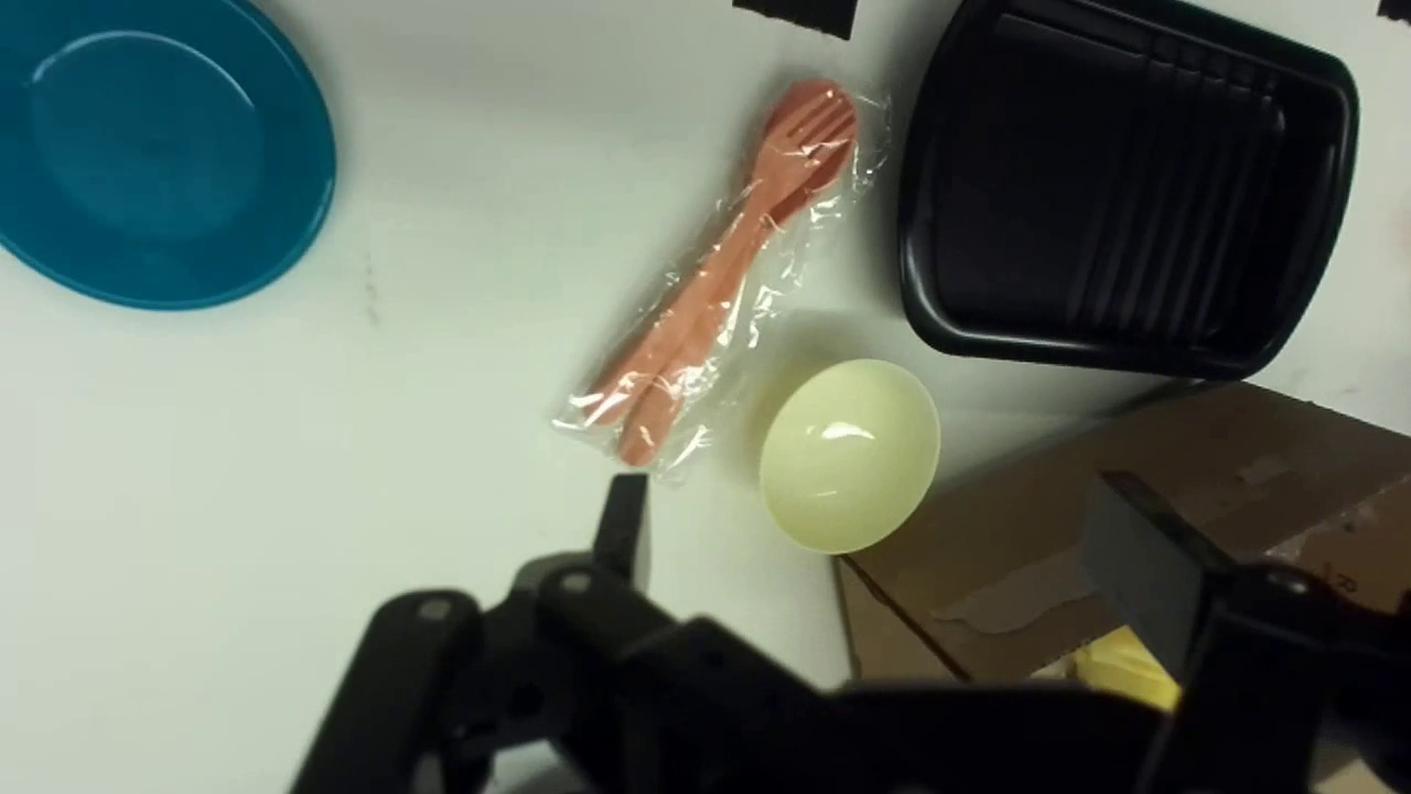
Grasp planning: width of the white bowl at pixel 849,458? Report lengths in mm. ~84 mm
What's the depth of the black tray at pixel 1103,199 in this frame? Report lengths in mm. ~374 mm
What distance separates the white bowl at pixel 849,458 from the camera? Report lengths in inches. ~14.5 in
